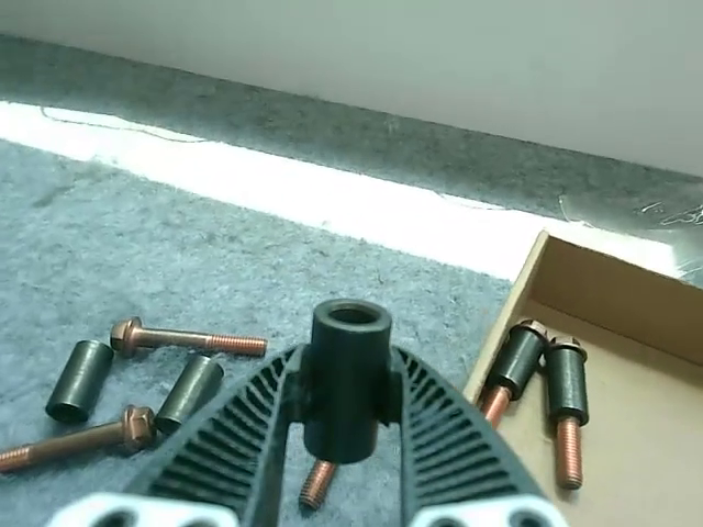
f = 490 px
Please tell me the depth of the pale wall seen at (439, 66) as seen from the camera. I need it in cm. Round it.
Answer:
43 centimetres.
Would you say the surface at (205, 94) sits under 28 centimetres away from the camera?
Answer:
No.
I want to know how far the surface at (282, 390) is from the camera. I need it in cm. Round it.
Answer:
11 centimetres.
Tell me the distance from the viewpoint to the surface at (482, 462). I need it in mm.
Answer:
85 millimetres.
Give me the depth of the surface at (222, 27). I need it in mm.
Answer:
465 millimetres.
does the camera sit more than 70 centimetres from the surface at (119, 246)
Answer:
No.
